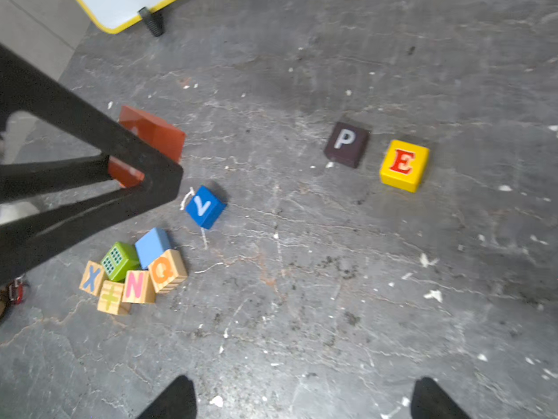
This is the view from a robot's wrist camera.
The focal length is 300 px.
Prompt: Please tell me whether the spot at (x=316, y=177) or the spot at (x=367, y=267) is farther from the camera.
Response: spot at (x=316, y=177)

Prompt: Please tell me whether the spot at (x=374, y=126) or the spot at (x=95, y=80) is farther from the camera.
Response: spot at (x=95, y=80)

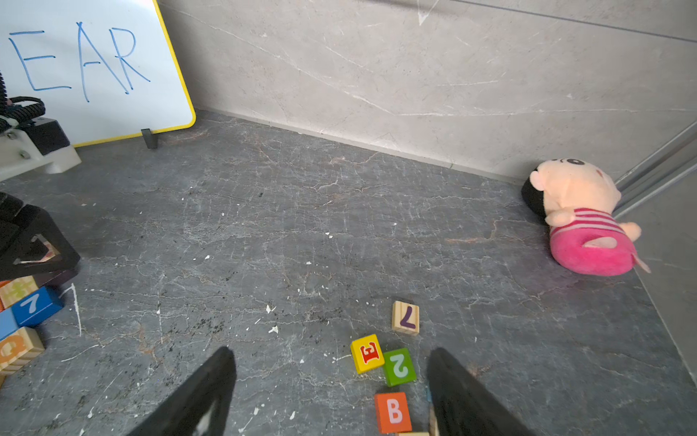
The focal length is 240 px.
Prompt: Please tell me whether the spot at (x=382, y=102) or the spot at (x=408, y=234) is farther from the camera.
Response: spot at (x=382, y=102)

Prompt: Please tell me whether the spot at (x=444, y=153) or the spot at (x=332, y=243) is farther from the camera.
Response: spot at (x=444, y=153)

